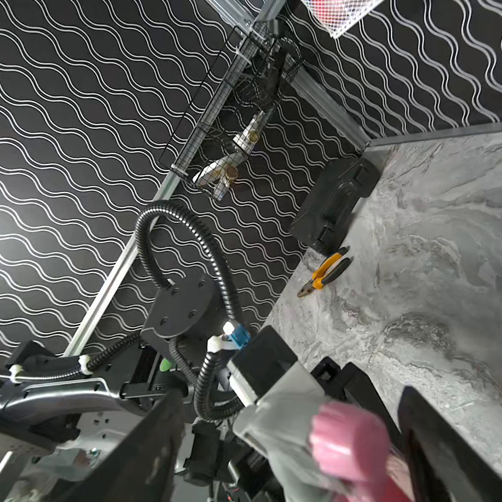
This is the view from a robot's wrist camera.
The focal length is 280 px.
physical length of the black case:
23.3 cm.
